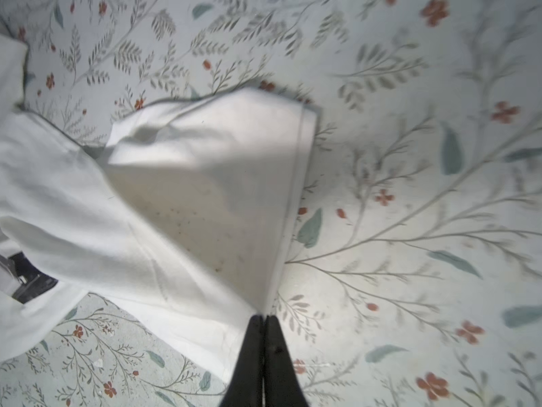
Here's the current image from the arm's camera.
I'm trying to figure out if pixel 248,54 or pixel 505,162 is closer to the camera. Which? pixel 505,162
So how far away from us is pixel 433,312 in this picture? 16.9 centimeters
From where this photo was taken, how far away is pixel 234,146? 19.9 centimeters
